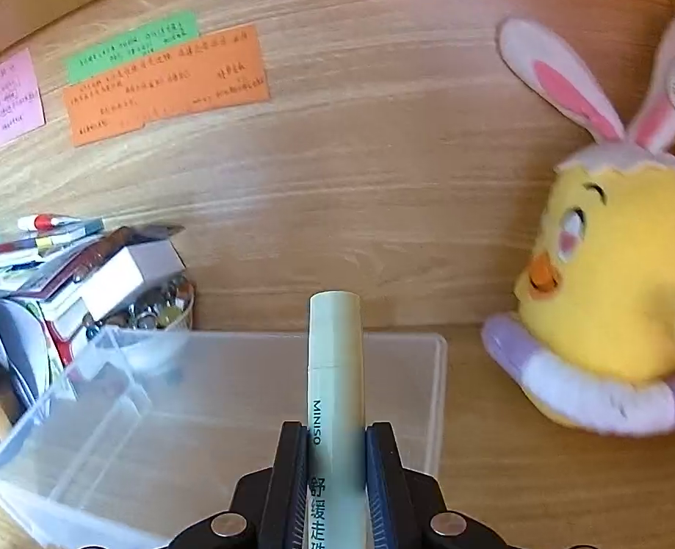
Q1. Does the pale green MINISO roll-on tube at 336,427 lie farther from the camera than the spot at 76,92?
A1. no

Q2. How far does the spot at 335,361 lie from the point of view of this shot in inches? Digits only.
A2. 4.7

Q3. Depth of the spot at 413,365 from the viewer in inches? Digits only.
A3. 10.6

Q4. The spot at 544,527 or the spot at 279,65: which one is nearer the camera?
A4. spot at 544,527

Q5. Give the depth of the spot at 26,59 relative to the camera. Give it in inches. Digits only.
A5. 13.3

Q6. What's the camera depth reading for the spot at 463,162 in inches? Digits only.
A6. 13.0

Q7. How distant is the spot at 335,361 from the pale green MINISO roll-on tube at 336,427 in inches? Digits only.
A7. 0.7

